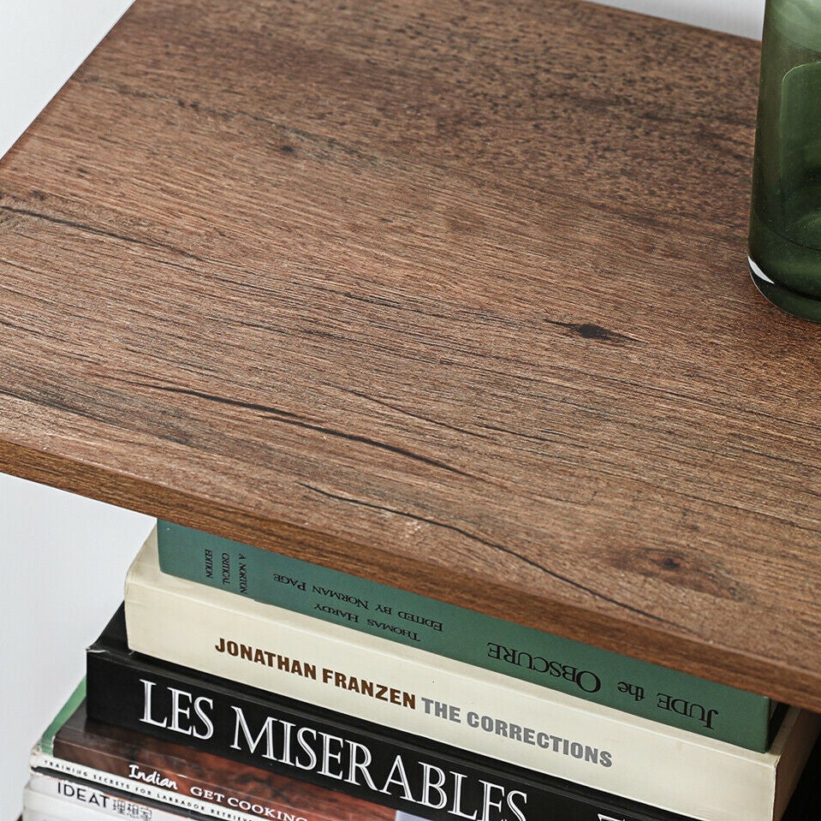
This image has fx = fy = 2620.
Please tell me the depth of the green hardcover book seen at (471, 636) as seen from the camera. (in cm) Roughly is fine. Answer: 98 centimeters
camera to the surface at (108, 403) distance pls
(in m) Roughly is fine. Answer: 0.93 meters
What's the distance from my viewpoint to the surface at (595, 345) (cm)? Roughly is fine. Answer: 96 centimeters
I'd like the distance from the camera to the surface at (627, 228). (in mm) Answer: 1017 millimeters
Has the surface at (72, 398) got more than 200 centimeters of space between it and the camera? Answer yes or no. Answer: no
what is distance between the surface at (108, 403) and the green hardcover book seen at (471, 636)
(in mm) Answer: 168 millimeters
